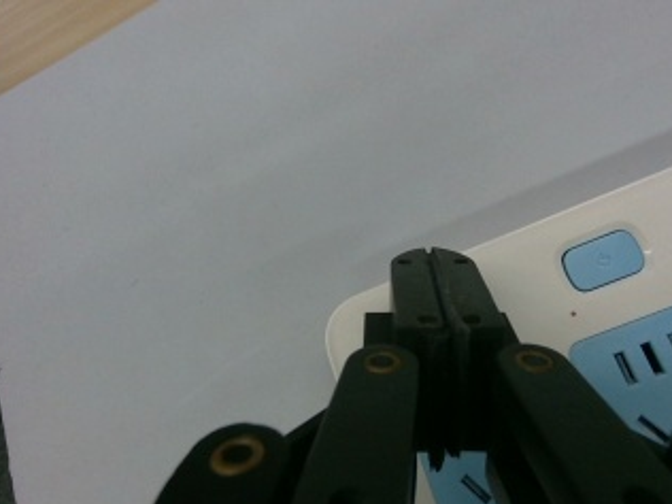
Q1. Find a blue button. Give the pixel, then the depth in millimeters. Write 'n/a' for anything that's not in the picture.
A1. x=602, y=258, 113 mm

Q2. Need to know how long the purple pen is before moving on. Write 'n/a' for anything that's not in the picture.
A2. n/a

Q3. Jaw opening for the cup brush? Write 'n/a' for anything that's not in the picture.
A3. n/a

